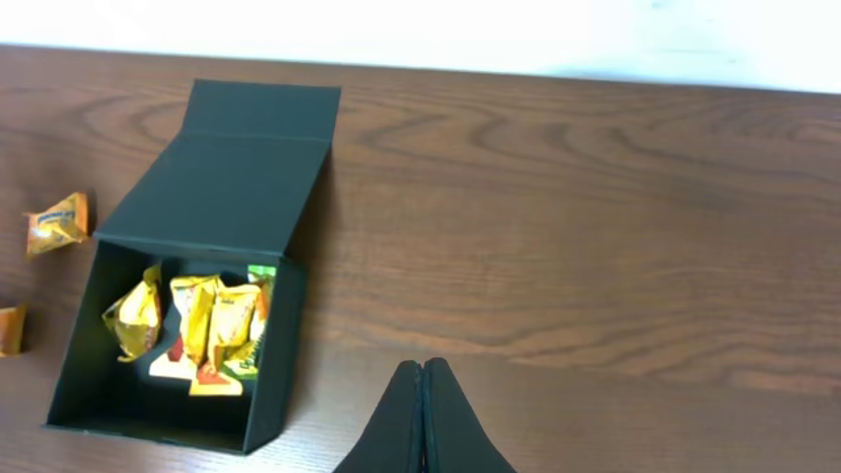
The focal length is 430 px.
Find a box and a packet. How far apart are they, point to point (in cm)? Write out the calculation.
Box: pixel (205, 217), depth ~ 45.0 cm
Packet: pixel (59, 224), depth ~ 48.9 cm
Difference across the image ~ 19.1 cm
Depth difference = 48.9 - 45.0 = 3.9 cm
Distance = sqrt(difference across the image**2 + depth difference**2) = sqrt(19.1**2 + 3.9**2) = 19.5 cm
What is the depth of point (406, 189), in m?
0.51
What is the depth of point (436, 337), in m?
0.47
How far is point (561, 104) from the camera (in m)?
0.53
